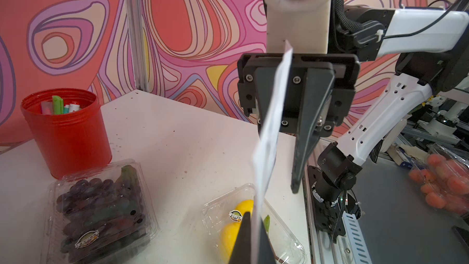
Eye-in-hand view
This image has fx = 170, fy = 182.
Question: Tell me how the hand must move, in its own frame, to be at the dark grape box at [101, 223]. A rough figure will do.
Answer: 9 inches to the left, 6 inches down and 4 inches forward

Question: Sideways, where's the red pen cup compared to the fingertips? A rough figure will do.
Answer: 14 inches to the left

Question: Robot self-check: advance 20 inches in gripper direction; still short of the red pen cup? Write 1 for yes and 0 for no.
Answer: 0

